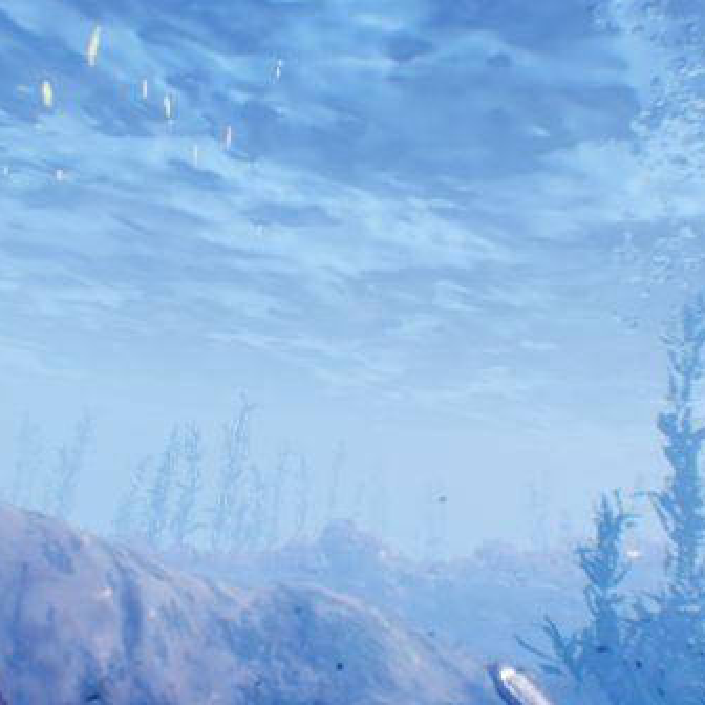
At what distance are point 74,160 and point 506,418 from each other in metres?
40.3

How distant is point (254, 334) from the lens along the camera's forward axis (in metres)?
35.8

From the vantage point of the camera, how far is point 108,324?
36.9 m

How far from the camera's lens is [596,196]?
61.1ft

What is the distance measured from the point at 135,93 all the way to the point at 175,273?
12731 millimetres

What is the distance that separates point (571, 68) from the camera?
1377 cm

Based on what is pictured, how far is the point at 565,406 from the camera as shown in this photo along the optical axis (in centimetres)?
4545

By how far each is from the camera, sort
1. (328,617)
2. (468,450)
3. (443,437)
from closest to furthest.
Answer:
(328,617)
(443,437)
(468,450)

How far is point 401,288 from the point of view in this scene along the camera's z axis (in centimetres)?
2673

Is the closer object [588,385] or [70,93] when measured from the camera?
[70,93]

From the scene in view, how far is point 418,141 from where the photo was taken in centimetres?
1656

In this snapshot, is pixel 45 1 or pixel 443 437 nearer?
pixel 45 1

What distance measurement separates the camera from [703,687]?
11.4 metres

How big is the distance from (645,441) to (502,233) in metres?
39.6

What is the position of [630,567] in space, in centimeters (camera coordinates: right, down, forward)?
(947, 754, 2544)

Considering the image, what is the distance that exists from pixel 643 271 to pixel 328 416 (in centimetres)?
4126

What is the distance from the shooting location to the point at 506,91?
14.5 metres

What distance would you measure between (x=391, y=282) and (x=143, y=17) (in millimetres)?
14977

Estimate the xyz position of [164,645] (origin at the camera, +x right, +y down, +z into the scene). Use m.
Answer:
(-2.24, 3.44, 7.64)

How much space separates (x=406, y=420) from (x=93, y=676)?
174ft

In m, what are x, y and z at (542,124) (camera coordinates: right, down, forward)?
(4.03, -5.02, 15.65)

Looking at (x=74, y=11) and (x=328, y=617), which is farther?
(x=74, y=11)

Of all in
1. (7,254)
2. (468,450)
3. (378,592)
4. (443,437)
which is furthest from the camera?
(468,450)
